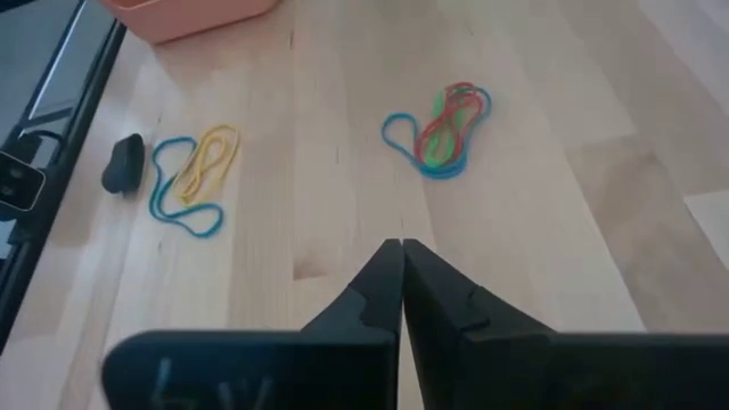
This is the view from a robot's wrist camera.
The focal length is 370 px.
The estimated depth of pixel (365,235) from the camera is 24.7 cm.
Measured in 3D, the distance from pixel (88,254) to pixel (195,90) is 18.1 cm.
In the comparison between pixel (88,254) and pixel (195,90), the closer to the camera is pixel (88,254).
From the viewpoint of this photo, pixel (74,149) is 37.5 cm away.
The image puts pixel (95,223) at a depth of 31.5 cm.
The camera's distance to pixel (329,227) comes out to 25.6 cm.
A straight line from pixel (95,223) to pixel (74,149) would be 11.5 cm long.
Looking through the camera, pixel (615,158) is about 22.9 cm away.
